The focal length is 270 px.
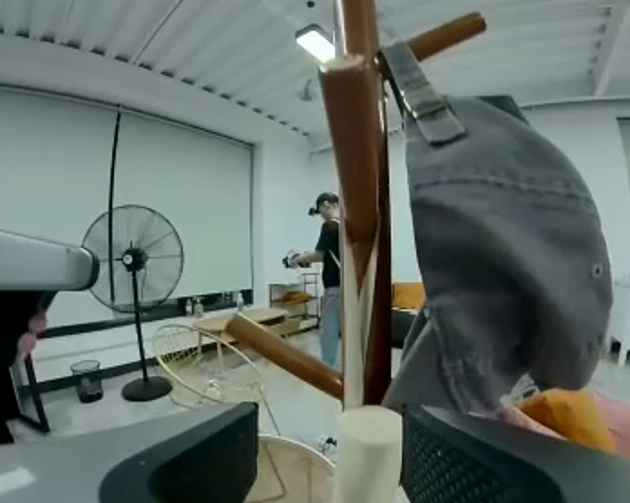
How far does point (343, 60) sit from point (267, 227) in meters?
3.491

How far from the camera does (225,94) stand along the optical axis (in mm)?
2924

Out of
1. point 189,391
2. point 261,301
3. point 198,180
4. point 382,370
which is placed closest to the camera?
point 382,370

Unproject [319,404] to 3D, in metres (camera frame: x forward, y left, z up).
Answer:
(1.673, -0.024, -1.027)

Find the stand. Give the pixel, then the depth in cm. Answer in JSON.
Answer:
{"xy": [353, 93], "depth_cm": 8.8}

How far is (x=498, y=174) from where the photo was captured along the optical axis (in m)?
0.104

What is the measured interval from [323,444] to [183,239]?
2.516 metres

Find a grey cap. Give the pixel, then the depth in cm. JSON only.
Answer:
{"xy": [496, 256], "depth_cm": 9.6}

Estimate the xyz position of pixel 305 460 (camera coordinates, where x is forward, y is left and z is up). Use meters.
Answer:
(0.704, 0.036, -0.640)

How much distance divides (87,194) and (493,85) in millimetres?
4272

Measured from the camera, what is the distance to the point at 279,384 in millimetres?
1982

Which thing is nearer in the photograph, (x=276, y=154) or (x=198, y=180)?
(x=198, y=180)

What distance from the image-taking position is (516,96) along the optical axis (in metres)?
2.399

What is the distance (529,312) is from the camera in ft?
0.299

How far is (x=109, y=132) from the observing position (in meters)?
2.259

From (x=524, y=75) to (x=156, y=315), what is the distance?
4.610 meters

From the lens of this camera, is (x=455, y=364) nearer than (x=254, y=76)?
Yes

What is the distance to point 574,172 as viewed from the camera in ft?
0.316

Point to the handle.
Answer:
[370,502]

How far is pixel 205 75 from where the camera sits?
2501 millimetres
